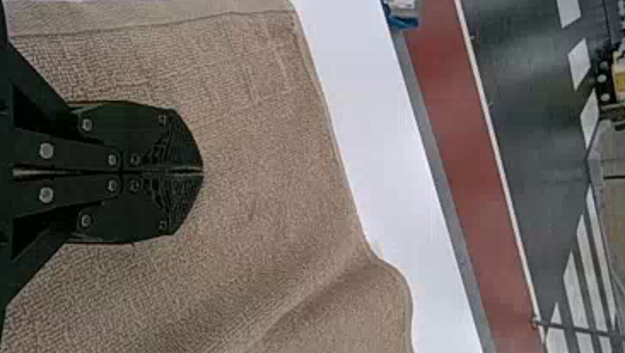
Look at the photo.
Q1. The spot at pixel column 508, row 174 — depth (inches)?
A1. ~115.1 in

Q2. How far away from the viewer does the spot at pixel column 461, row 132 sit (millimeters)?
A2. ~2369 mm

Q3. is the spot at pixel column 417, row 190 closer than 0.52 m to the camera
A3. Yep

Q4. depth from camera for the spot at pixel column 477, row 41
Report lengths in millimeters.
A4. ~2752 mm

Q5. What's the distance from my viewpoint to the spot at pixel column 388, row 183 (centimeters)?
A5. ~34.2 cm

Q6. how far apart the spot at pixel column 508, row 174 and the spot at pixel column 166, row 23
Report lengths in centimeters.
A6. ~318.0 cm

